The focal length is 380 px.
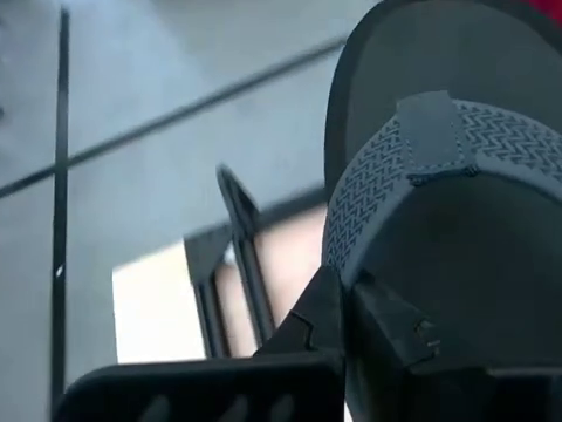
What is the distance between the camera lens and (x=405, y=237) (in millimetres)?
122

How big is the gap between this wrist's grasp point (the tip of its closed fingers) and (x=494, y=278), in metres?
0.053

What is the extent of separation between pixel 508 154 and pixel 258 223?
1.177 ft

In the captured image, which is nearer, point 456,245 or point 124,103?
point 456,245

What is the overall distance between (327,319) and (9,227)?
1863mm

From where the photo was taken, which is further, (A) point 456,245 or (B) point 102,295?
(B) point 102,295

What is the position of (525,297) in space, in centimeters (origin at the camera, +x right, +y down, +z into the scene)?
(8.0, 2.8, 11.7)

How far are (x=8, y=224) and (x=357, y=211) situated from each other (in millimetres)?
1865

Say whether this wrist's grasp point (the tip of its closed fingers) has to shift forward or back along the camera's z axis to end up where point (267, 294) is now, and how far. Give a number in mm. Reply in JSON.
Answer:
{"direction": "forward", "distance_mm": 286}

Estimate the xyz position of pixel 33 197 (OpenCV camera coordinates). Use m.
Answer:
(-0.997, -0.054, 1.608)

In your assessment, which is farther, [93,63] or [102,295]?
[93,63]

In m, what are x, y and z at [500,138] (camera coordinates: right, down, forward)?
(0.053, -0.017, 0.087)

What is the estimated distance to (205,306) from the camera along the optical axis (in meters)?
0.406

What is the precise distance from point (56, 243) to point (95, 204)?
0.198 meters

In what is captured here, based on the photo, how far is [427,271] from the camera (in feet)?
0.402

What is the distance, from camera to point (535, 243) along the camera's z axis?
11.5 cm

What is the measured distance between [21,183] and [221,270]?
1.609m

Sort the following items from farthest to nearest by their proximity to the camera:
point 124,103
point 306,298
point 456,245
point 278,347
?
1. point 124,103
2. point 456,245
3. point 306,298
4. point 278,347

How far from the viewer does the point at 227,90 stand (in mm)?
1439

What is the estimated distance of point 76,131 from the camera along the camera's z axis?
162.3cm

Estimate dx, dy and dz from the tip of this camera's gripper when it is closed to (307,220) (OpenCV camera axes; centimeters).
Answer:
(1.0, -0.9, 30.7)

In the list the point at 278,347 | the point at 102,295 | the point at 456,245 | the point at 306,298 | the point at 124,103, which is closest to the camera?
the point at 278,347

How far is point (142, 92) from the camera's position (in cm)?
158.5

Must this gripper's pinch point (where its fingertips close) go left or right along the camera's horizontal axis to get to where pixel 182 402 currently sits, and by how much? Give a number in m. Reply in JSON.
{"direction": "left", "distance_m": 0.028}

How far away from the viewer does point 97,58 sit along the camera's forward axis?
1767mm

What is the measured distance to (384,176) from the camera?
9.4cm

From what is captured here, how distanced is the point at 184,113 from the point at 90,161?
1.420 ft
